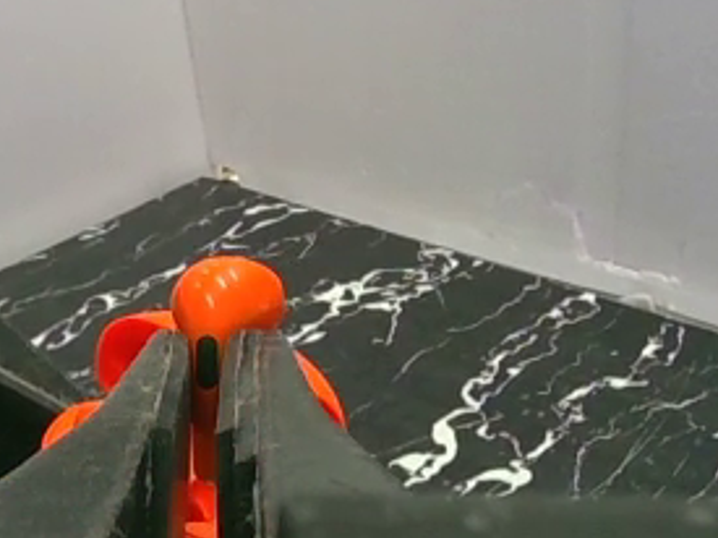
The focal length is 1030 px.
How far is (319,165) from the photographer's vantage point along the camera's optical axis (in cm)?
83.8

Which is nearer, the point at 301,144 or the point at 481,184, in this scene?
the point at 481,184

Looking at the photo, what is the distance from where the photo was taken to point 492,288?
68.3 centimetres

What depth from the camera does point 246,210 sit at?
2.698ft

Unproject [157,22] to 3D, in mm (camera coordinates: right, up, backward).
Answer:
(-171, 210, -855)

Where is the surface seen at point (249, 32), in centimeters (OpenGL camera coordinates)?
(-9.1, 19.4, -83.3)

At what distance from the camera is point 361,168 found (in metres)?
0.811

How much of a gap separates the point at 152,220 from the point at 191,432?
0.697 meters

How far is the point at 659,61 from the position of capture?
61.9 centimetres

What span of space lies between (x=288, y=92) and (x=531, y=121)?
0.740 feet

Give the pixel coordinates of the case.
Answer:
(105, 361)

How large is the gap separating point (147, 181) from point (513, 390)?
0.429 m

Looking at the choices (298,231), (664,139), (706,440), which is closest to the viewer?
(706,440)

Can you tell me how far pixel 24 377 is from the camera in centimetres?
19.6

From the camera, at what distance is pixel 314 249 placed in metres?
0.754

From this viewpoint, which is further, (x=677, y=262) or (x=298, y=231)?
(x=298, y=231)

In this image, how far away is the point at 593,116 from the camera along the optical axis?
66.1cm

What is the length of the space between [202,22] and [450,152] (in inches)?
10.33
